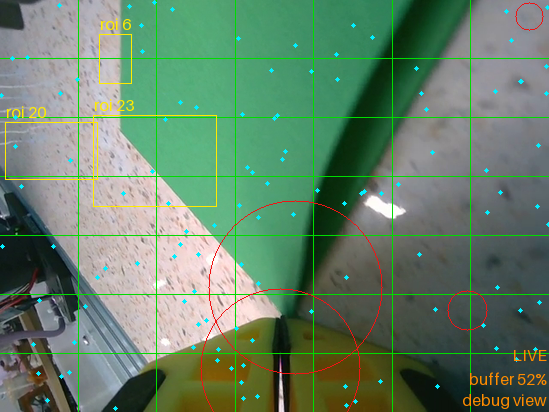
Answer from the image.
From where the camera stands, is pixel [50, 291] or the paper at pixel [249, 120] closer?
paper at pixel [249, 120]
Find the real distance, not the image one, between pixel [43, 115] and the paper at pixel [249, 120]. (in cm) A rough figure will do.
20
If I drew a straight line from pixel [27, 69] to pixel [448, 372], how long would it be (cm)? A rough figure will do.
26
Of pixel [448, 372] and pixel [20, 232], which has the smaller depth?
pixel [448, 372]
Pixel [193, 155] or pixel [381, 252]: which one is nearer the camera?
pixel [381, 252]
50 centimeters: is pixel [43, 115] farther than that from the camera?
No.
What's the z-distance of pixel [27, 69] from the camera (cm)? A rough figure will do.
20
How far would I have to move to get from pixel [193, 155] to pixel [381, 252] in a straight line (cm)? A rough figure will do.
6
